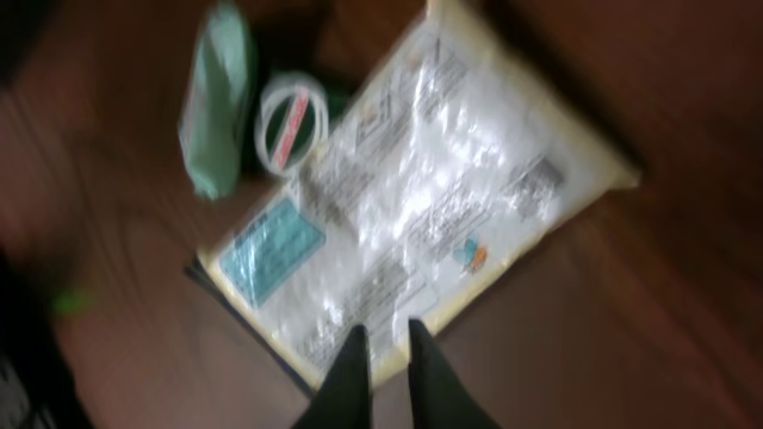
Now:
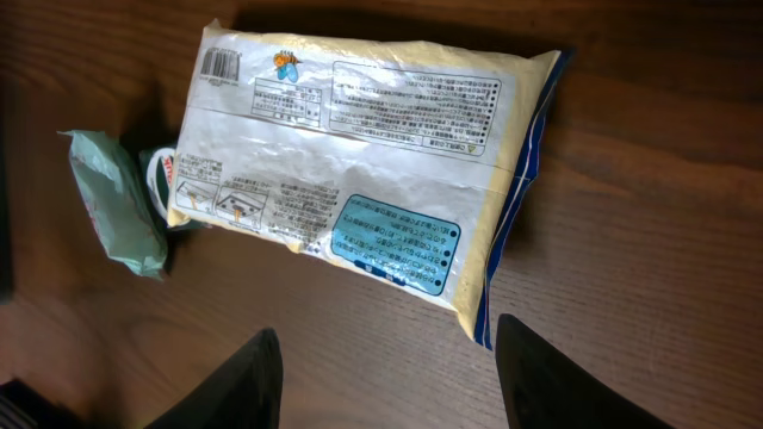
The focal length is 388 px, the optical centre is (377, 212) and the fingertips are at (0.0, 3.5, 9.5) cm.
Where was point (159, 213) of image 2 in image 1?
[255, 147]
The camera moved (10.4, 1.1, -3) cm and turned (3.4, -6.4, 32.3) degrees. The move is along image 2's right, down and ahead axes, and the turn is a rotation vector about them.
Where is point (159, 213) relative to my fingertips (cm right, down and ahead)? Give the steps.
Same point in image 1: (255, 147)
Lens distortion: small
Without the rotation = (255, 147) rotated by (-3.4, 6.4, -32.3) degrees = (290, 232)
Disparity in x = 290 - 159 = 131 px
Pixels from centre = 290 - 377 = -87 px
Depth = (focal length * move right - pixels from centre * move ahead) / disparity = (388 * 10.4 - (-87) * (-3)) / 131 = (4035.2 - 261) / 131 = 3774.2 / 131 = 28.8 cm
Right of the camera ≈ -16.3 cm
Down from the camera ≈ 0.1 cm
From the fingertips = (right, down, depth) - fingertips = (-16.3, 0.1, 28.8) - (0.0, 3.5, 9.5) = (-16.3, -3.4, 19.3) cm
Between the fingers? no
